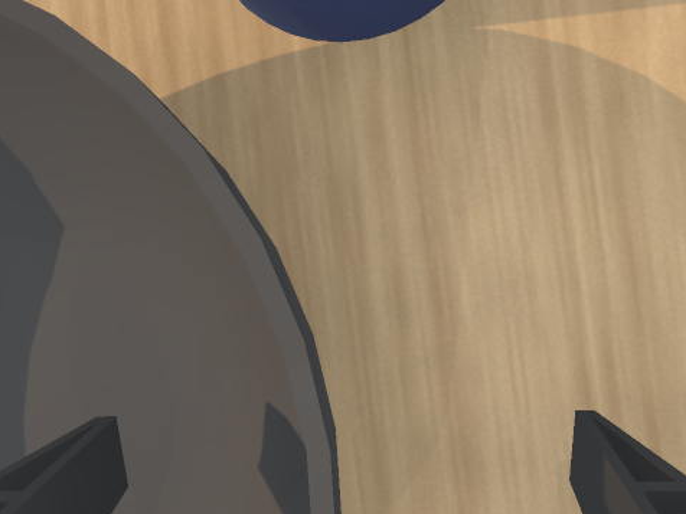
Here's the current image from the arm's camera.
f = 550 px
Getting the TCP in line with the bowl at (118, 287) takes 51 mm to the left and 20 mm up.
Getting the TCP in line with the surface at (186, 318) takes 36 mm to the left and 14 mm up.
Getting the TCP in line with the surface at (371, 313) takes 3 mm to the right and 15 mm up.
Counting only the direction the gripper points, the bowl is ahead of the jaw tips by 30 mm.
